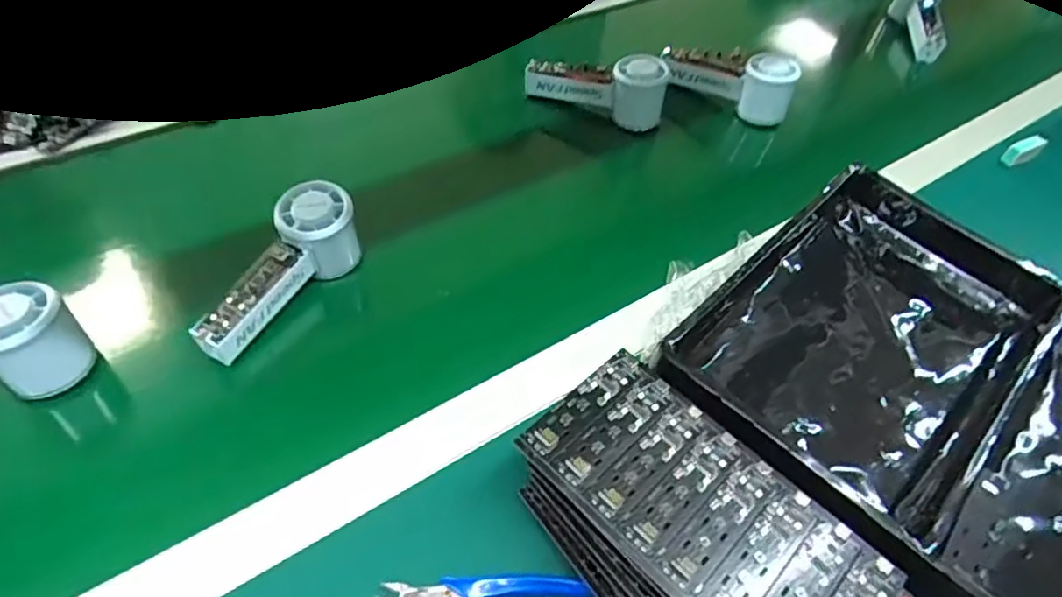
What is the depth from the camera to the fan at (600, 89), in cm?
70.6
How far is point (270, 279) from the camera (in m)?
0.457
